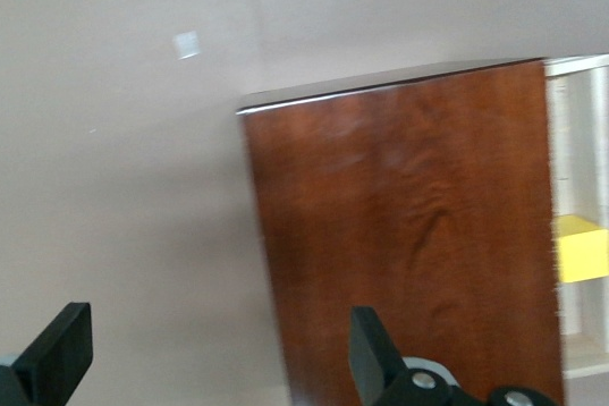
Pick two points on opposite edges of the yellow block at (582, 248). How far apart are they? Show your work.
Actual span: about 6.2 cm
Endpoints: (582, 218), (582, 279)
Apparent span = 279 - 218 = 61 px
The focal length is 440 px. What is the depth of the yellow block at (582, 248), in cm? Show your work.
Depth = focal length * actual span / apparent span = 440 * 6.2 / 61 = 44.7 cm
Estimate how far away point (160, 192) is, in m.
0.585
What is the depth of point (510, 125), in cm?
36.4
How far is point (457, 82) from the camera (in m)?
0.358
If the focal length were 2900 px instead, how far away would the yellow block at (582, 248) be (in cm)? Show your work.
Depth = focal length * actual span / apparent span = 2900 * 6.2 / 61 = 294.8 cm
